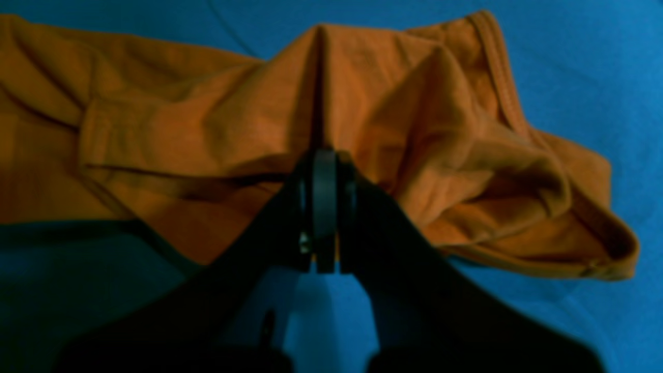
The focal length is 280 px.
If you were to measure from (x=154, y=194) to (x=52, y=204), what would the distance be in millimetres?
51

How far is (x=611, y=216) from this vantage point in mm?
120

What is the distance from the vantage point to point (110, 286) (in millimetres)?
153

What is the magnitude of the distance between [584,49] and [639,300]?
136 mm

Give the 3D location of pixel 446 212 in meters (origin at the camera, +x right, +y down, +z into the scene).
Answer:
(0.050, 0.011, 0.125)

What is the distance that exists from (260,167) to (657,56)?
22.3 centimetres

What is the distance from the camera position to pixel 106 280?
15.4cm

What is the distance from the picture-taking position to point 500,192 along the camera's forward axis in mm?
123

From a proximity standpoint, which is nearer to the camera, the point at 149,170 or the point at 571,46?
the point at 149,170

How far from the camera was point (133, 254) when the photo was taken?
15.5cm

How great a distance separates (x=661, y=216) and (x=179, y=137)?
0.790ft

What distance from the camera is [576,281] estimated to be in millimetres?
144

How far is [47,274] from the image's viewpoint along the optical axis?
0.154 m

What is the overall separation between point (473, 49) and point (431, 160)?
2.47 inches

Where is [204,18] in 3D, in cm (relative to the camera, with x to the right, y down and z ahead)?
(-7.7, -10.2, 17.1)

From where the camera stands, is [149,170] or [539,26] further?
[539,26]

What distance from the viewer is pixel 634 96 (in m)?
0.151

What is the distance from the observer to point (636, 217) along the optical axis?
0.474 feet

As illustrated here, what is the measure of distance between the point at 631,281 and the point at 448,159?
5.00 inches

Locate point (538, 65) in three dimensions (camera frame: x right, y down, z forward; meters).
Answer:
(0.114, -0.068, 0.156)
